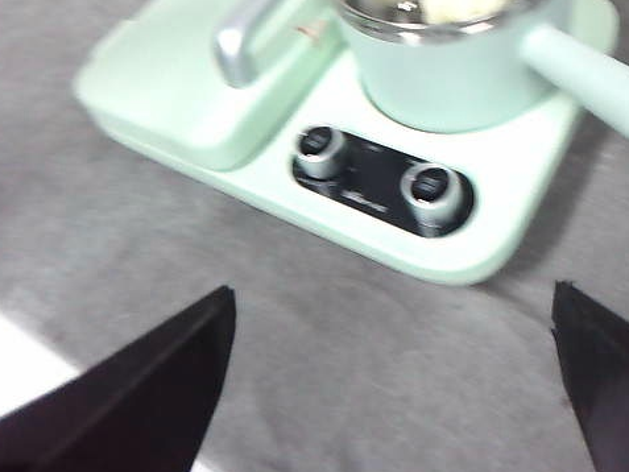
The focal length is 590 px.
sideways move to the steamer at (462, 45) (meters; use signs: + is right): 0.038
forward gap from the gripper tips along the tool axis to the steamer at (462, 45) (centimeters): 22.5
